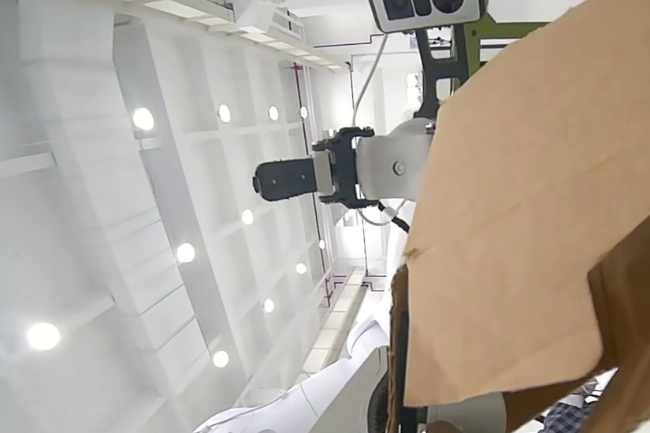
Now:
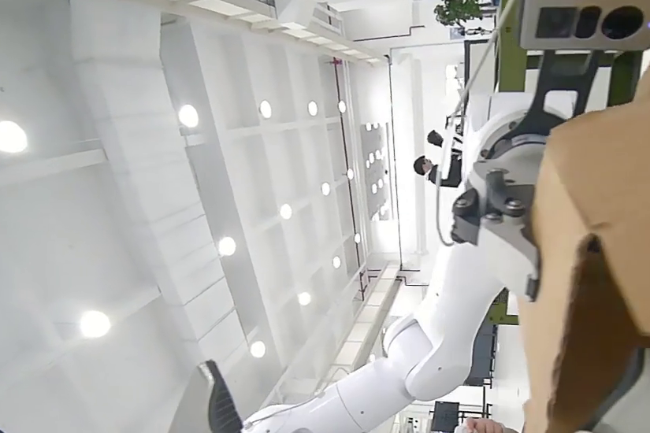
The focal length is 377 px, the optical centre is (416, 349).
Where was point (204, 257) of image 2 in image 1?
[161, 265]
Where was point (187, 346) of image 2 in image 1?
[145, 356]
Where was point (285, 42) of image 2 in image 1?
[244, 46]
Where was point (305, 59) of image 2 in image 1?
[265, 63]
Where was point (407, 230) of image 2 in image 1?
[372, 236]
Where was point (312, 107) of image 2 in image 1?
[273, 112]
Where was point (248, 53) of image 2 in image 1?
[206, 55]
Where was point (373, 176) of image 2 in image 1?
hidden
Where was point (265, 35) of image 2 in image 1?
[223, 39]
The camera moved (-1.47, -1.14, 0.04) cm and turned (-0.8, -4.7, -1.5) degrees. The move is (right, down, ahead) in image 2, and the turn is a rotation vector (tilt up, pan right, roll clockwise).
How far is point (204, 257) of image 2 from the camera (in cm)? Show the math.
Same point in image 1: (161, 265)
Lens distortion: too large to triangulate
Estimated depth ≈ 451.7 cm
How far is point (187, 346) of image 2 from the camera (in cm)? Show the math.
Same point in image 1: (145, 356)
Lens distortion: too large to triangulate
Estimated depth ≈ 450.4 cm
